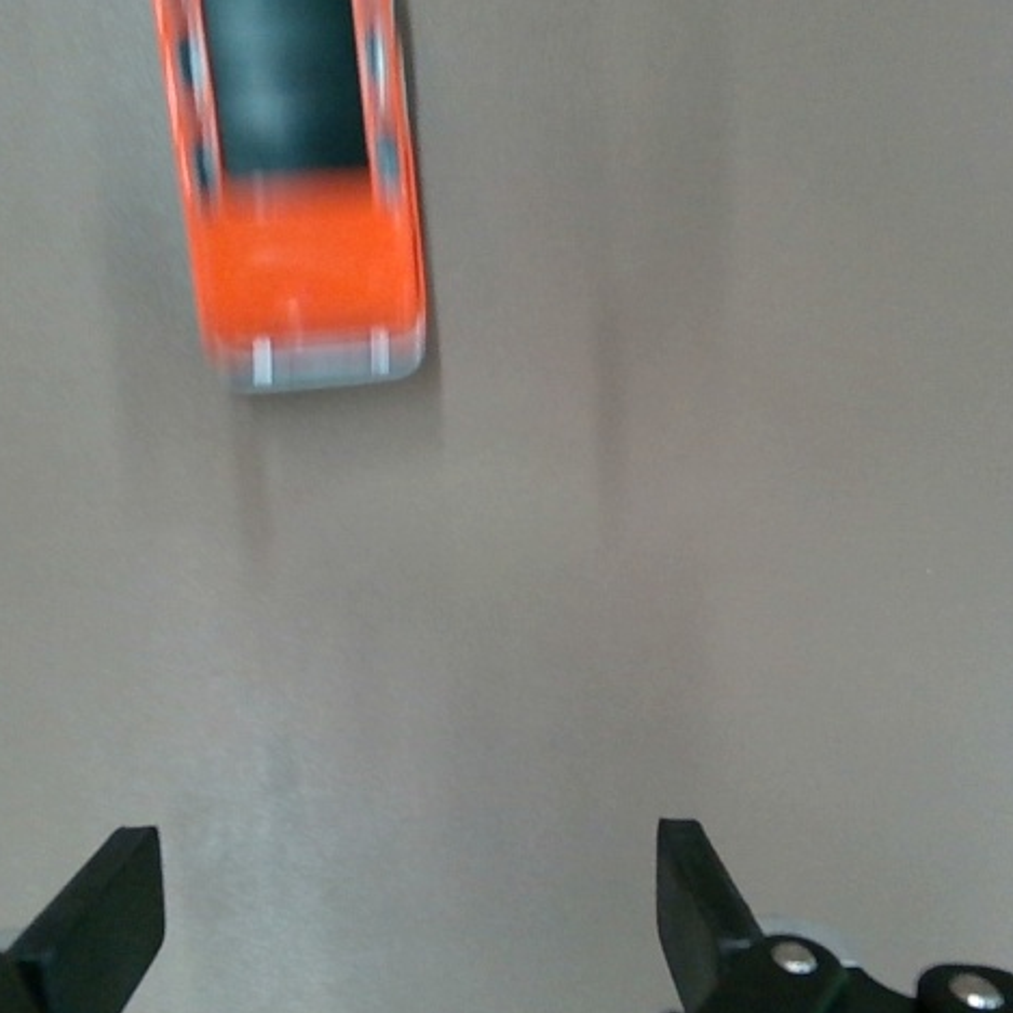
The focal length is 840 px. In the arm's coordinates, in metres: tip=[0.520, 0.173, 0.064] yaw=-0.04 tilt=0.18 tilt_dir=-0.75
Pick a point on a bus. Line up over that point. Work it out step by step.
Bus: pixel (294, 201)
Where the gripper would land: (394, 698)
Gap right in the image ~ -0.018 m
Gap up in the image ~ 0.125 m
Image right, in the arm's axes = (cos(yaw), sin(yaw)) = (cos(-0.04), sin(-0.04)) = (0.999, -0.040)
Image up, in the arm's axes = (-sin(yaw), cos(yaw)) = (0.040, 0.999)
Move = gap right * image right + gap up * image up = -0.018 * (0.999, -0.040) + 0.125 * (0.040, 0.999) = (-0.013, 0.126) m
New position = tip + move = (0.520, 0.173) + (-0.013, 0.126) = (0.507, 0.299) m
Length of the move = sqrt((-0.013)**2 + 0.126**2) = 0.127 m
Lined up already (within 0.02 m)? 0.127 >= 0.02, so no
